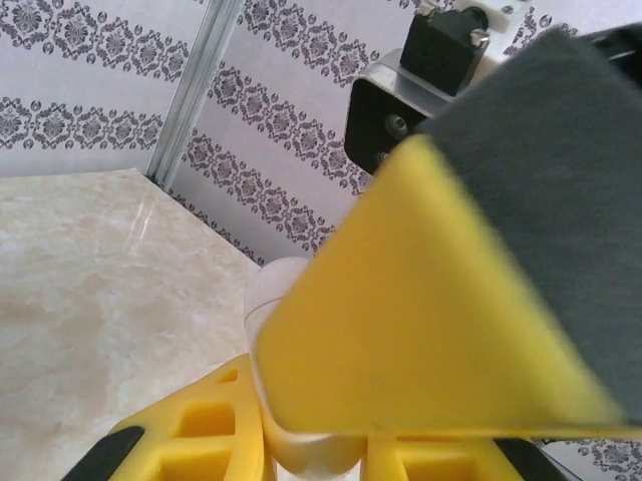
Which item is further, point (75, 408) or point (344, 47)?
point (344, 47)

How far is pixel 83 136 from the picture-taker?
23.63 inches

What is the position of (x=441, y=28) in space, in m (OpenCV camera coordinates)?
(0.039, -0.066, 0.120)

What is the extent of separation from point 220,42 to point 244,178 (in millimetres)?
234

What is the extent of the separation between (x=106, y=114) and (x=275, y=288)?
25.59 inches

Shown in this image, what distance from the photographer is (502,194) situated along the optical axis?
0.04 metres

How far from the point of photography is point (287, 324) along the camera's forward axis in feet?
0.18

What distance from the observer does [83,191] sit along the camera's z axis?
1.905 feet

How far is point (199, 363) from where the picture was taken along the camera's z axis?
16.82 inches

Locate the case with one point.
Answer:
[276, 302]

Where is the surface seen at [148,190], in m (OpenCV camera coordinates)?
(-0.285, -0.091, 0.677)

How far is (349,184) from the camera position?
64.8 centimetres

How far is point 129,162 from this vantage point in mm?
713

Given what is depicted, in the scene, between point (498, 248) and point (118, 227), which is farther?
point (118, 227)

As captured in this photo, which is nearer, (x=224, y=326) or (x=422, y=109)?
(x=422, y=109)

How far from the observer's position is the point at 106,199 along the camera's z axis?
594 millimetres

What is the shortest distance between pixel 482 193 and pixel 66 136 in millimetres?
675

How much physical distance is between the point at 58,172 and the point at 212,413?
66.3cm
